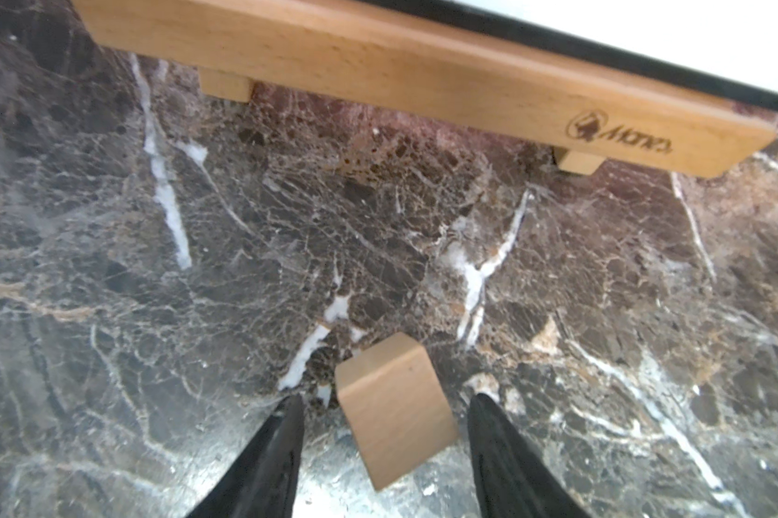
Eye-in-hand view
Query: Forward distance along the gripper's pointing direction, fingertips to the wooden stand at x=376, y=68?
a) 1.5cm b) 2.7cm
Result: b
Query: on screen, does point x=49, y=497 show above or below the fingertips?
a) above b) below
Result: b
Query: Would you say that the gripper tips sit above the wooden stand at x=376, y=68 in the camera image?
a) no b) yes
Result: a
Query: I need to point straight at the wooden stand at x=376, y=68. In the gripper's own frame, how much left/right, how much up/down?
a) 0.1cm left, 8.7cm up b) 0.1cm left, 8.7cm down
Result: a
